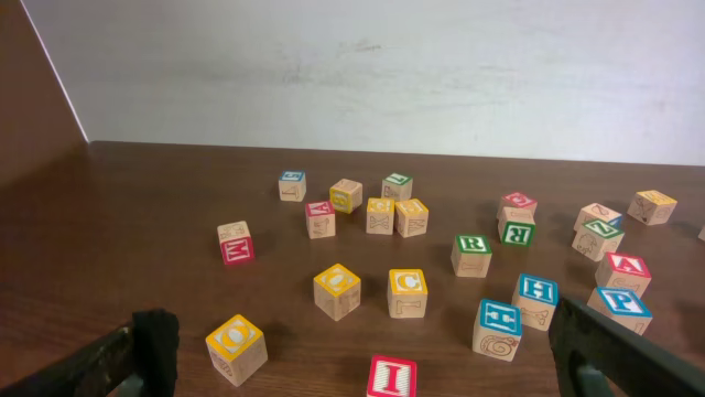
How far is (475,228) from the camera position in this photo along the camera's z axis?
1.409 feet

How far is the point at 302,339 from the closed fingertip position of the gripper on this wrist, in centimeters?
21.9

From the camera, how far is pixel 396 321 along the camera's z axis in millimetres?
310

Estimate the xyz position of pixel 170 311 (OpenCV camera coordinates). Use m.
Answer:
(-0.163, 0.100, 0.317)

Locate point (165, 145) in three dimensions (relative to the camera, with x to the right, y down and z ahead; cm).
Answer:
(-34.2, -9.9, 65.2)

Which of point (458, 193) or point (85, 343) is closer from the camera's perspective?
point (85, 343)

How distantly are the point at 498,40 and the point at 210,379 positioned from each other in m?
0.55

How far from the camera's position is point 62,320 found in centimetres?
30.7

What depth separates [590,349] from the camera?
0.237 ft

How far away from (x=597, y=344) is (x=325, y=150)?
1.903ft

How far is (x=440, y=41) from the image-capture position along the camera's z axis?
529 mm

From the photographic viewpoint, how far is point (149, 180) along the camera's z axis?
0.53 metres

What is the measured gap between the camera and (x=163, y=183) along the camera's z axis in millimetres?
524

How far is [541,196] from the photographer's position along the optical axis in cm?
49.7

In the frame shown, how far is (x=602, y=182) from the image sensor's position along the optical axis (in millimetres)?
538

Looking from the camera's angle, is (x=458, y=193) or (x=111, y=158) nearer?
(x=458, y=193)

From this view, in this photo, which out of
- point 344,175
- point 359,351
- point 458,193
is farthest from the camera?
point 344,175

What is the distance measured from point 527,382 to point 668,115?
535mm

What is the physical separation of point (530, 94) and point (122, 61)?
2.173 ft

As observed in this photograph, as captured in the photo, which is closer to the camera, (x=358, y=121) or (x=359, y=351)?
(x=359, y=351)

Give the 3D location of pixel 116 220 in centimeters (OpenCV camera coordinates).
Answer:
(-29.4, 2.6, 44.1)

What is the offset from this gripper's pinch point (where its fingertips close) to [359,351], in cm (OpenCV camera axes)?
(0.6, 8.7, 18.9)

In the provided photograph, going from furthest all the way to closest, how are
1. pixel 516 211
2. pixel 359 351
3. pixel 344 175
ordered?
pixel 344 175, pixel 516 211, pixel 359 351

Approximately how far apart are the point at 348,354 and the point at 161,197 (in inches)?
13.86

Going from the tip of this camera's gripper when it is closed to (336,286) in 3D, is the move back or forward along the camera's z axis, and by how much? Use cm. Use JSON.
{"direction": "forward", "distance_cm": 20.8}

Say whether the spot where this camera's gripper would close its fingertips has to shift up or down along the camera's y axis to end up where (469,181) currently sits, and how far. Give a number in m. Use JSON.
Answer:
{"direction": "up", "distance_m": 0.060}

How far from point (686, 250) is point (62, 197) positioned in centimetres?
77.9
